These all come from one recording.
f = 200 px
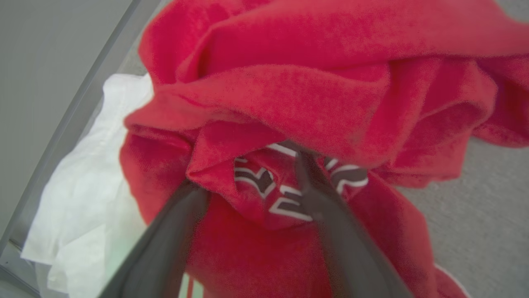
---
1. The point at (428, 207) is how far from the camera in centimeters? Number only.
11.2
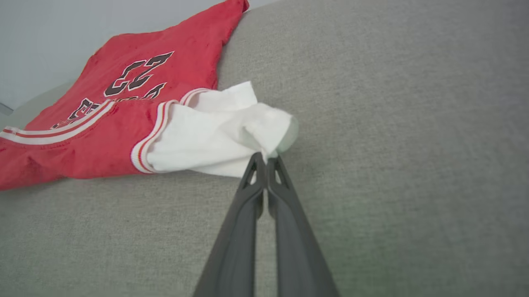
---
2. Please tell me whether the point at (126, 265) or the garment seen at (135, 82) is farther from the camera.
garment seen at (135, 82)
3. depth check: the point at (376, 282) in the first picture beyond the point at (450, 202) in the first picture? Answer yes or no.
No.
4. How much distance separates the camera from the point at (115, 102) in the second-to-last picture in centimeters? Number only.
12.8
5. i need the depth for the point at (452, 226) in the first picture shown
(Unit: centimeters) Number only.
11.0
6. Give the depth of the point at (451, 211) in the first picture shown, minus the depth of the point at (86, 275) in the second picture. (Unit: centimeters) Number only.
-4.0
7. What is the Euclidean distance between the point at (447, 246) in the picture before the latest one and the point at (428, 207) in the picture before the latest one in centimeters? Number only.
2.5
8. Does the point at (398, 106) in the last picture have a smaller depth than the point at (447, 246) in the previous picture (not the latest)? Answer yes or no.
No.
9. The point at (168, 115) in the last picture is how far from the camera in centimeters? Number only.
15.4
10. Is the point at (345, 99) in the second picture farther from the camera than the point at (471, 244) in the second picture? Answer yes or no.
Yes.
